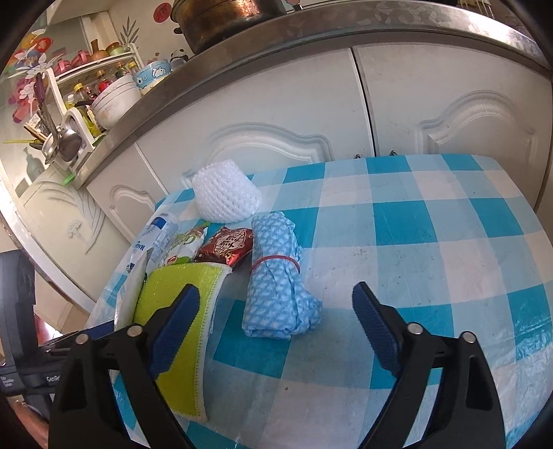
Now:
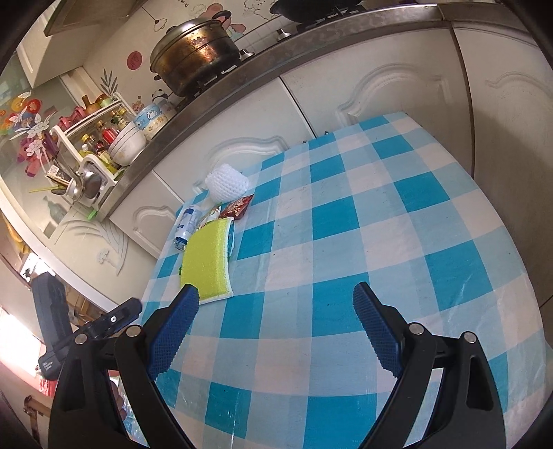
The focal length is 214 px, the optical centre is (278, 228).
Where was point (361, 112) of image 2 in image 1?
[446, 139]
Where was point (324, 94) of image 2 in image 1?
[408, 97]
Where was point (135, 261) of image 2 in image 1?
[108, 241]
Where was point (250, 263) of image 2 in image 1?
[238, 380]
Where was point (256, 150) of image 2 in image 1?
[283, 148]
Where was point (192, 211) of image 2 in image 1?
[163, 223]
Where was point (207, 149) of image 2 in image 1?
[211, 129]
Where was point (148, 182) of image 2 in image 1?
[130, 157]
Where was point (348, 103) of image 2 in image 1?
[435, 122]
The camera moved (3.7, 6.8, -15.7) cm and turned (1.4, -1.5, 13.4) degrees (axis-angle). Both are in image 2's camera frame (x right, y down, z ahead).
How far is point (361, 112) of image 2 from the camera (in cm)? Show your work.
In image 1: (446, 139)
Lens distortion: too large to triangulate
Estimated depth ≈ 36.7 cm
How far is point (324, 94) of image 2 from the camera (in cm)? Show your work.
In image 1: (408, 97)
Lens distortion: too large to triangulate
Estimated depth ≈ 35.1 cm
